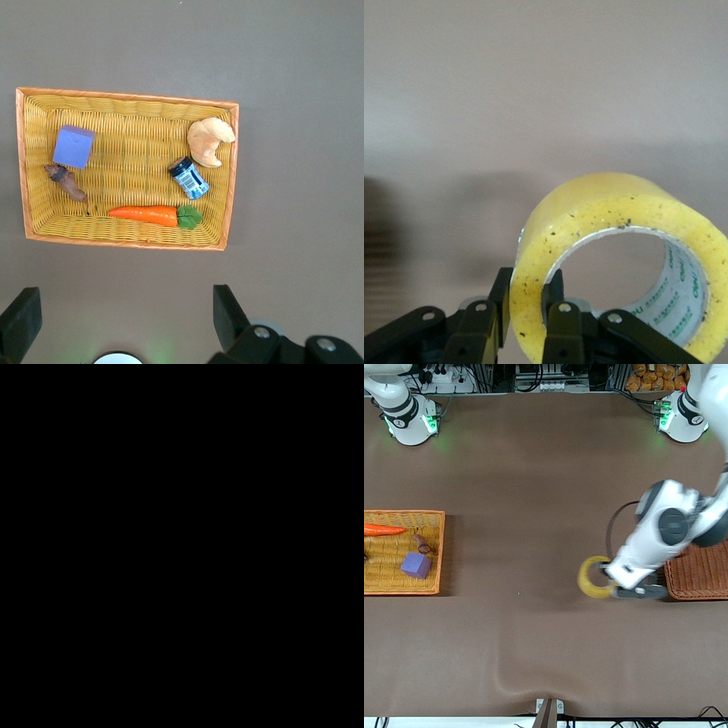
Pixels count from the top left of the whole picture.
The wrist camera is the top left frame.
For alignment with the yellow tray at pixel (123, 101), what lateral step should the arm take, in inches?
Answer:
left 1.1 in
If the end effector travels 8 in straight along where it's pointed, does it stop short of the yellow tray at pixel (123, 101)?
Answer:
yes
